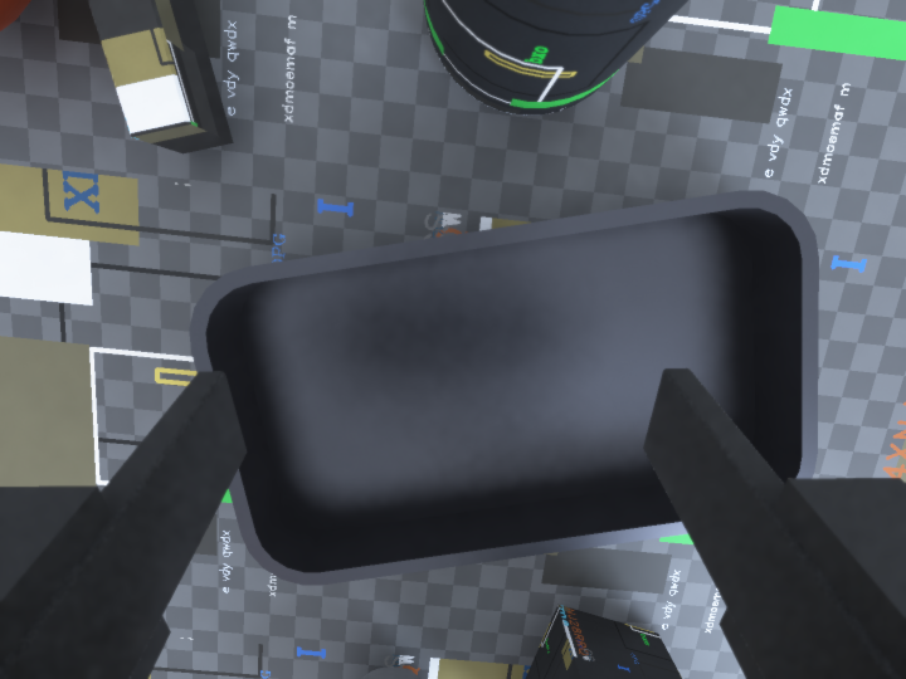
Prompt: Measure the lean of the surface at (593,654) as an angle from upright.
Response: 0 degrees

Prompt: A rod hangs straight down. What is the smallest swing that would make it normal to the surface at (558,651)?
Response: 90 degrees

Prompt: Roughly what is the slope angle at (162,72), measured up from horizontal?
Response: 0 degrees

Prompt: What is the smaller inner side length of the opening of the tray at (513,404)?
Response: 3.8 inches

